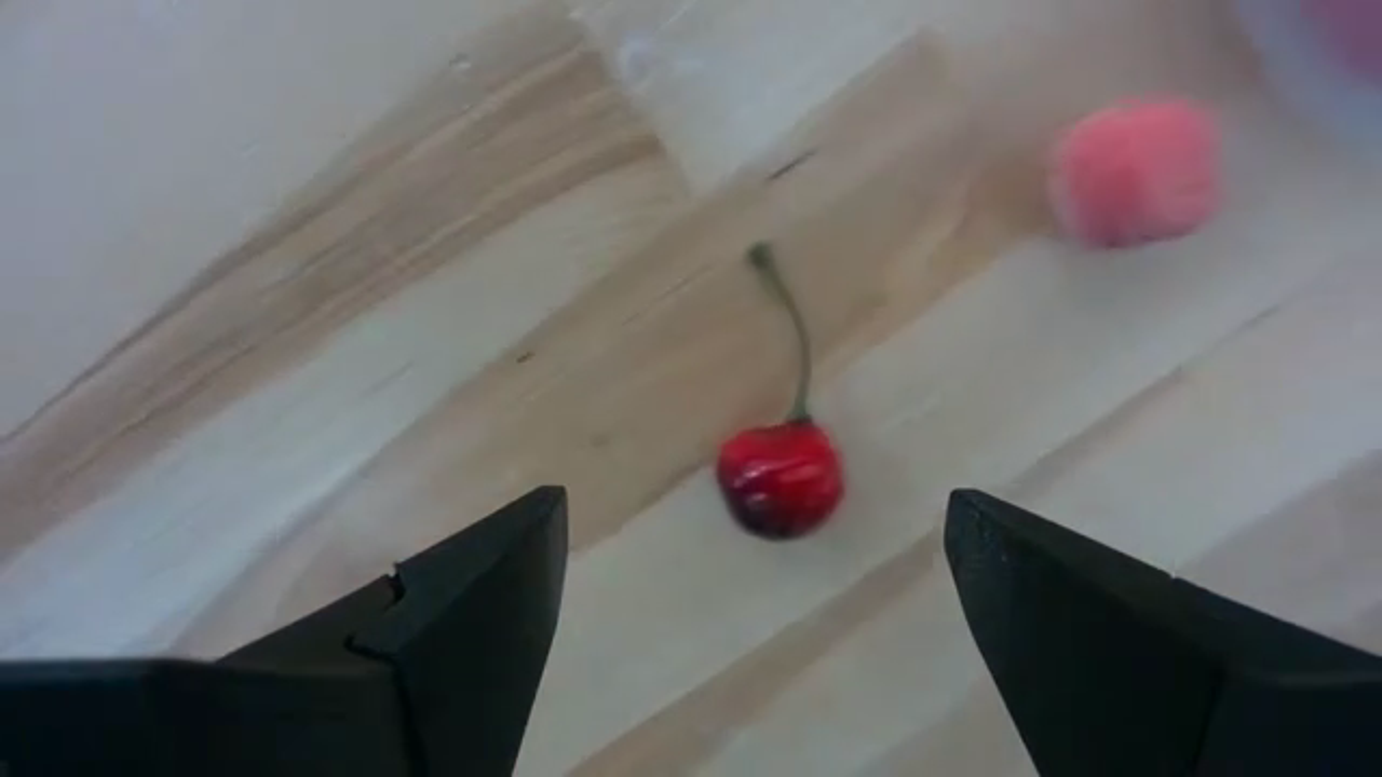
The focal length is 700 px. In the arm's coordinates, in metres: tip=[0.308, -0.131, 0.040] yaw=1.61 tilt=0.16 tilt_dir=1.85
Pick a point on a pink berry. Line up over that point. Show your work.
Pink berry: at (1134, 158)
Where the gripper would land: (735, 464)
Error right in the image ≈ 0.065 m
Error up in the image ≈ 0.053 m
Image right, in the arm's axes = (cos(yaw), sin(yaw)) = (cos(1.61), sin(1.61)) = (-0.039, 0.999)
Image up, in the arm's axes = (-sin(yaw), cos(yaw)) = (-0.999, -0.039)
Move = error right × image right + error up × image up = 0.065 × (-0.039, 0.999) + 0.053 × (-0.999, -0.039) = (-0.055, 0.063) m
Goal = tip + move = (0.308, -0.131) + (-0.055, 0.063) = (0.253, -0.068) m
Distance to move = √((-0.055)² + 0.063²) = 0.084 m
Lined up before moving (within 0.02 m)? 0.084 ≥ 0.02, so no
